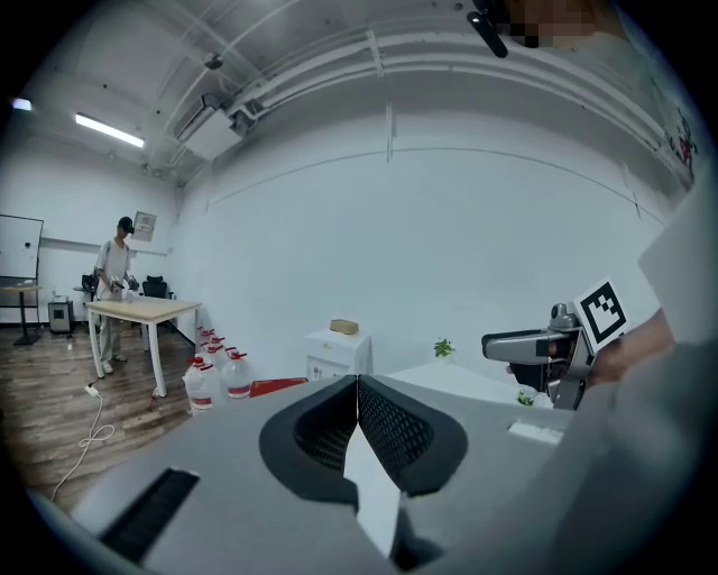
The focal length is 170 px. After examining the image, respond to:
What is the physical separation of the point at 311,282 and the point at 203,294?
1.79 m

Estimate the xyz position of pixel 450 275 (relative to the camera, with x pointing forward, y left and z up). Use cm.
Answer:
(92.8, -53.4, 7.5)

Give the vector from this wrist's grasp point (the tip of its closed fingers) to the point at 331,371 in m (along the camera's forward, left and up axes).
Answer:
(0.719, 0.153, -0.378)

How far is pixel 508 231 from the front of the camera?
32.07 inches

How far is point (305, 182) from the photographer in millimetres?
1285

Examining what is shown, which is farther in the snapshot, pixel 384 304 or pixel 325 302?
pixel 325 302

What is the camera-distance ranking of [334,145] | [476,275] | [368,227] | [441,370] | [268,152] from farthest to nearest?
1. [268,152]
2. [334,145]
3. [368,227]
4. [476,275]
5. [441,370]

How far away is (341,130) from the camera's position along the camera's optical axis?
1.21 meters

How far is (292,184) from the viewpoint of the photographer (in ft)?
4.37

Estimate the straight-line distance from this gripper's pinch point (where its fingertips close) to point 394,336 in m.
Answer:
0.97

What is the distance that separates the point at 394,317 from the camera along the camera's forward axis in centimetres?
102.7

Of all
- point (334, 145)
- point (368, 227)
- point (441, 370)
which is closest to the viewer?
point (441, 370)

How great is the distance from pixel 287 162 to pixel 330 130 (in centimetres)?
51.1

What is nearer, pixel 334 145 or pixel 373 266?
pixel 373 266

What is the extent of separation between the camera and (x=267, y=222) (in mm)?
1403

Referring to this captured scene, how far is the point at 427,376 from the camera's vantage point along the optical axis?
686 millimetres

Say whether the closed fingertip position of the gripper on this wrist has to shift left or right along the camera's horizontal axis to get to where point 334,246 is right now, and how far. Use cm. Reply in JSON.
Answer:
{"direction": "left", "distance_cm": 18.1}

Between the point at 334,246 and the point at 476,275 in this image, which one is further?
the point at 334,246

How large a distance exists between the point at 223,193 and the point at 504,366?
3353mm

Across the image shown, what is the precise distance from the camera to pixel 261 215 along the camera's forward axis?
4.714ft

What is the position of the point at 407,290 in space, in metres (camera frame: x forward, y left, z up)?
(1.005, -0.292, -0.011)

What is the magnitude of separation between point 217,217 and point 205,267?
2.233 feet

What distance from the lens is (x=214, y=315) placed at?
5.464 ft

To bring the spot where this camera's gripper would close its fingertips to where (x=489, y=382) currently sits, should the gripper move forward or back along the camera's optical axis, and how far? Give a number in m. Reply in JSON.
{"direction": "forward", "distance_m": 0.502}

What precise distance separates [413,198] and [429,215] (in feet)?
0.51

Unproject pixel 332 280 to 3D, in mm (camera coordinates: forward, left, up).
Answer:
(1167, 186, 57)

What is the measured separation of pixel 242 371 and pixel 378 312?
120.7 centimetres
